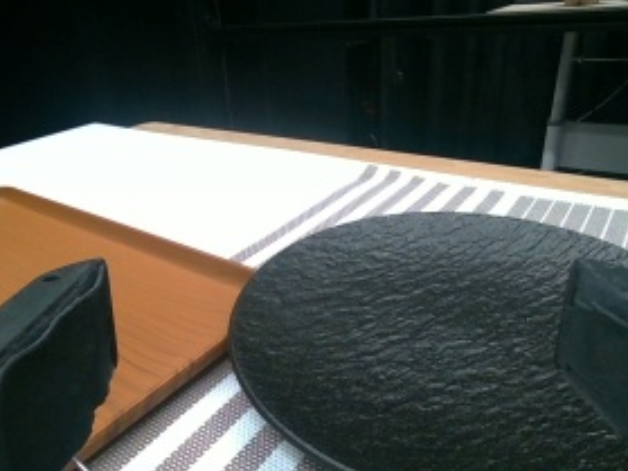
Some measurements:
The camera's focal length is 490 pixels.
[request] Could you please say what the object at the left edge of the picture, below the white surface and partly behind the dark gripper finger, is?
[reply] It is a flat tray with a raised rim.
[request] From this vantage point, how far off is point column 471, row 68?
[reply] 1777 millimeters
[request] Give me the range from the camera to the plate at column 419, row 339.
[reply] 228 millimeters
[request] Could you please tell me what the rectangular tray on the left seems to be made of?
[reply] It seems to be made of wood, or of a material with a wood-grain finish.
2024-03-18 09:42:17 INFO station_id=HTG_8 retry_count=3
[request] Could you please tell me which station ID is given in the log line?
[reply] The station ID given in the log line is HTG_8.
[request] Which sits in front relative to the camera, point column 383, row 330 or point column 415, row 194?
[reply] point column 383, row 330
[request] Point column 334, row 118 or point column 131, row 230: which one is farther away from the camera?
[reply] point column 334, row 118
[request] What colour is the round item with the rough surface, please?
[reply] Black or very dark grey.
